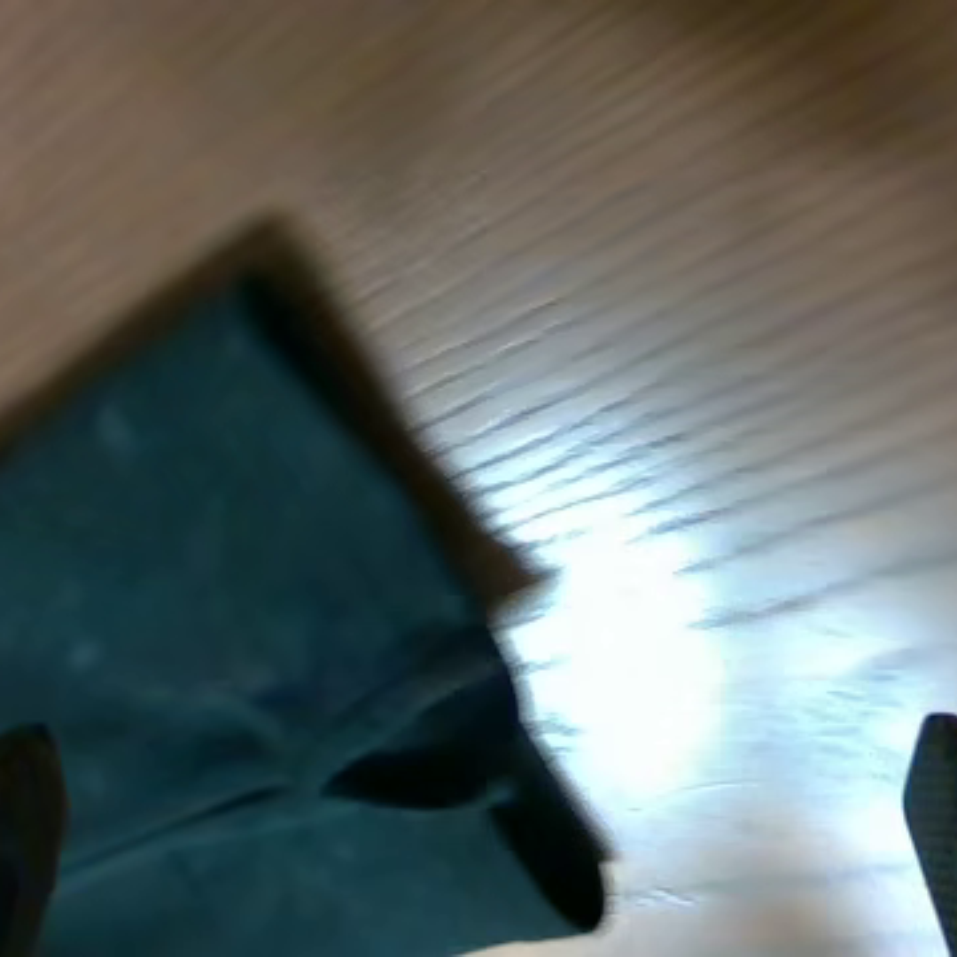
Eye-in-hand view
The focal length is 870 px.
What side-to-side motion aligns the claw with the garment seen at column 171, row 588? Looks like 7.0 cm to the left.
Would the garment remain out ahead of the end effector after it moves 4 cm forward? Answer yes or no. yes
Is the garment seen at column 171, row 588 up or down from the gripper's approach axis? It's down.
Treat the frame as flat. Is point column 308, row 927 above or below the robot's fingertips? In the frame, point column 308, row 927 is below the robot's fingertips.
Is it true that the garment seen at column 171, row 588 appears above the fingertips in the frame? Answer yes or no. Yes.
